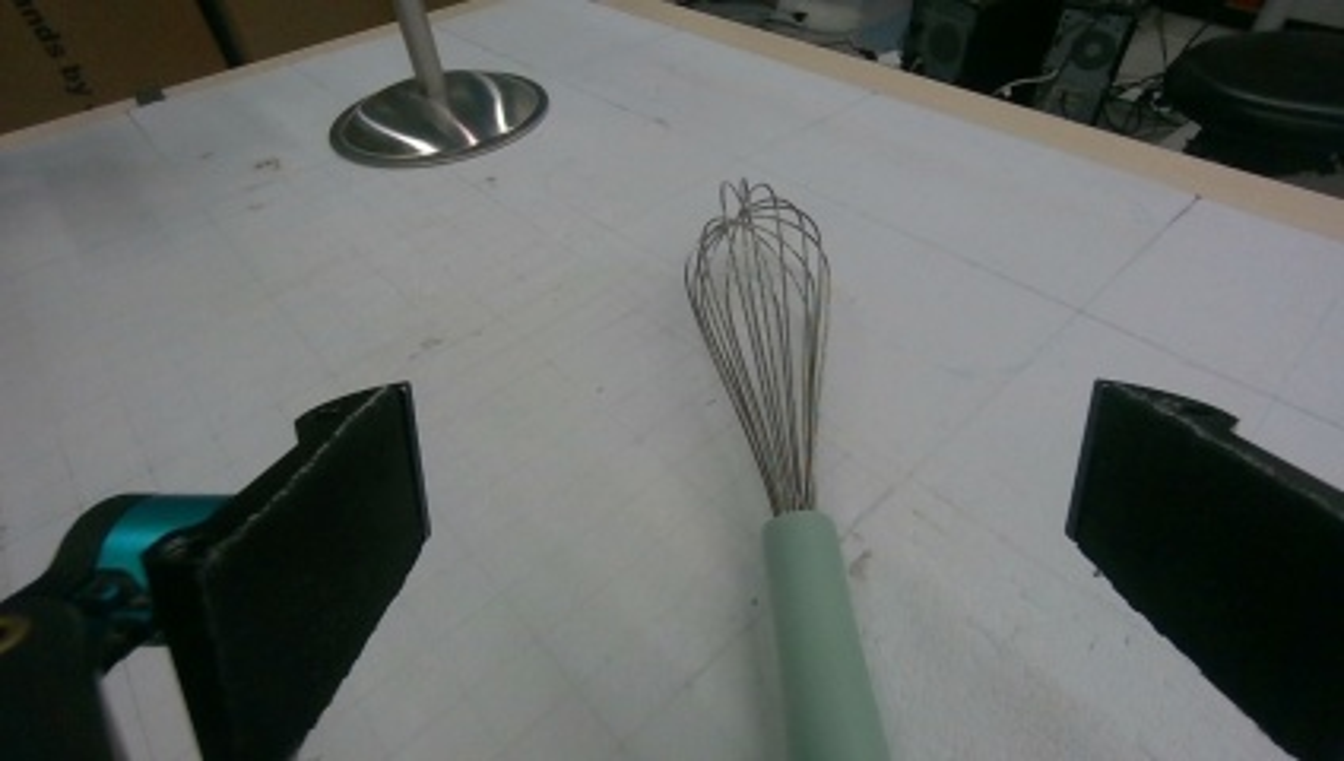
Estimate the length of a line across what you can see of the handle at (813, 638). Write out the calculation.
Real span: about 2.2 cm
Edge pixels: (773, 644), (858, 633)
Span in pixels = sqrt((858 - 773)^2 + (644 - 633)^2) = 86 px
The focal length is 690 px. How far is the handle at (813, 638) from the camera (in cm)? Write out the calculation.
Distance = focal length * real span / span in pixels = 690 * 2.2 / 86 = 17.7 cm
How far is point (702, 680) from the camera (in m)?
0.189
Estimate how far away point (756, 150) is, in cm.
41.0
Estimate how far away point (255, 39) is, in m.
1.228
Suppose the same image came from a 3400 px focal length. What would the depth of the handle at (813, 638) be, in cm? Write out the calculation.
Distance = focal length * real span / span in pixels = 3400 * 2.2 / 86 = 87.0 cm
